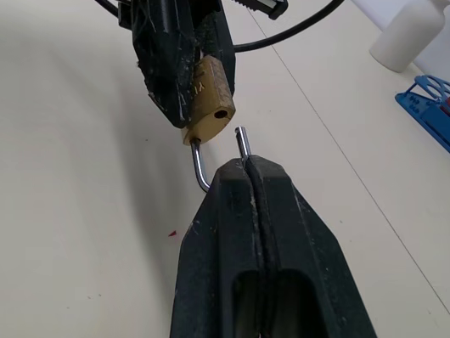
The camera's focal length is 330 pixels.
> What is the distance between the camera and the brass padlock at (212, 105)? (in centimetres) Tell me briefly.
The distance between the lens and the brass padlock at (212, 105) is 11.3 centimeters.
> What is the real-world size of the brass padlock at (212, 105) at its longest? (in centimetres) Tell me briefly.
Along its longest axis, the brass padlock at (212, 105) measures 3.2 centimeters.
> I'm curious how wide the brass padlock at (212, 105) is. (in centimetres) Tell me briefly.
The physical width of the brass padlock at (212, 105) comes out to 1.5 centimeters.
